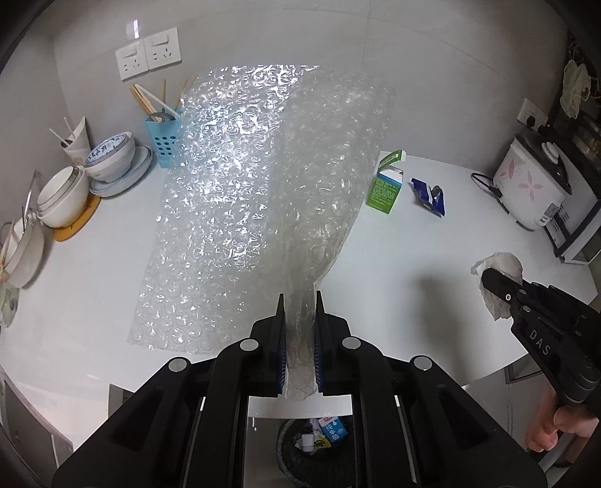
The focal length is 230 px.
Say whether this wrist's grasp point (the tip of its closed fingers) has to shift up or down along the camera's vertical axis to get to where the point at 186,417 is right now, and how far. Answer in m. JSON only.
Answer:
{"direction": "down", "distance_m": 0.019}

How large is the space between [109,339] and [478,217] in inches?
30.47

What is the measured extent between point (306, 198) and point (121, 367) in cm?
33.8

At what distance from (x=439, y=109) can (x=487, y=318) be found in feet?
1.586

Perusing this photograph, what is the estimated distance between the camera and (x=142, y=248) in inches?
13.42

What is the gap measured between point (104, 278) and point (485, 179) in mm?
1007

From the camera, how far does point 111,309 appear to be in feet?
0.889

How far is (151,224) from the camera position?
37.2 centimetres

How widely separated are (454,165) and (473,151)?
8.0 centimetres

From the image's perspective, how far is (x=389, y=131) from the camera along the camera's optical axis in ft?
1.606

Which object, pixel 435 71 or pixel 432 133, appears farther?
pixel 432 133

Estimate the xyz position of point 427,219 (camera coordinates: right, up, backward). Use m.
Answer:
(0.257, 0.055, -0.409)

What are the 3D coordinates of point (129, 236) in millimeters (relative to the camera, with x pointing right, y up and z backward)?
(-322, 20, -354)

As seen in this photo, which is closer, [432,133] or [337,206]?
[337,206]

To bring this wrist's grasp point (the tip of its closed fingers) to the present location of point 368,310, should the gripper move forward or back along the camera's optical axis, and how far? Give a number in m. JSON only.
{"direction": "forward", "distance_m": 0.170}

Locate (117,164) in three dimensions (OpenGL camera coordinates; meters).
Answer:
(-0.413, 0.188, -0.381)

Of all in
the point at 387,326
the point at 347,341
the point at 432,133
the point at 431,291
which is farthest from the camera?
the point at 432,133

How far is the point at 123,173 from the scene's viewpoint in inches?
16.55

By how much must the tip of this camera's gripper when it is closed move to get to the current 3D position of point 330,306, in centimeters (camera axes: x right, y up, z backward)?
(4.3, -4.5, -17.1)

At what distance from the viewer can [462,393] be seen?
0.151ft

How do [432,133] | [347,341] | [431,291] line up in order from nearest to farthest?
[347,341], [431,291], [432,133]

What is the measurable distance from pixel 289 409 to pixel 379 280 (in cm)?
21.9

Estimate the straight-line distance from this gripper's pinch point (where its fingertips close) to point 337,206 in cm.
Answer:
7.1

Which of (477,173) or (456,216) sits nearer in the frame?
(456,216)

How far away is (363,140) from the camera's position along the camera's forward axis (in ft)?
0.540

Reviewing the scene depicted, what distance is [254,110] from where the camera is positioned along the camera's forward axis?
17.9 centimetres

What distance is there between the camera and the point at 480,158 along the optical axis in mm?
514
